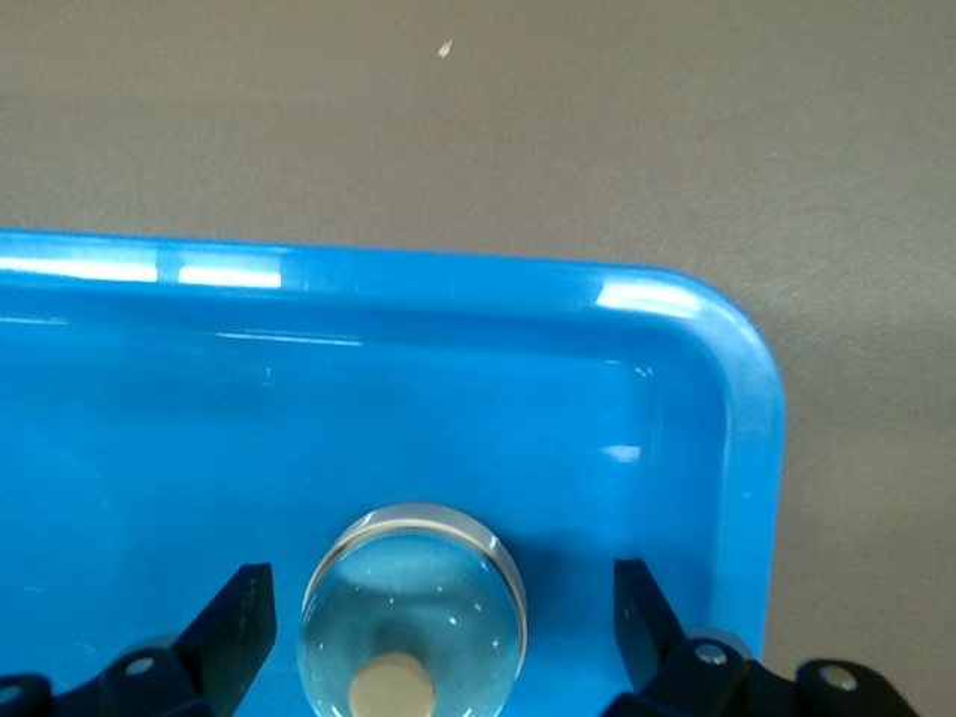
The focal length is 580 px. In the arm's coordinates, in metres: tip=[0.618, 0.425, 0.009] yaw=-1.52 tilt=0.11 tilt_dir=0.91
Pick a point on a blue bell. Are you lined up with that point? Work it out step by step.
Blue bell: at (414, 613)
Going straight down, the gripper lands at: (443, 571)
Error right in the image ~ -0.003 m
Error up in the image ~ 0.000 m
Image right, in the arm's axes = (cos(yaw), sin(yaw)) = (cos(-1.52), sin(-1.52)) = (0.051, -0.999)
Image up, in the arm's axes = (-sin(yaw), cos(yaw)) = (0.999, 0.051)
Move = error right * image right + error up * image up = -0.003 * (0.051, -0.999) + 0.000 * (0.999, 0.051) = (0.000, 0.003) m
Goal = tip + move = (0.618, 0.425) + (0.000, 0.003) = (0.618, 0.428) m
Distance to move = sqrt(0.000**2 + 0.003**2) = 0.003 m
Lined up (within 0.02 m)? 0.003 < 0.02, so yes
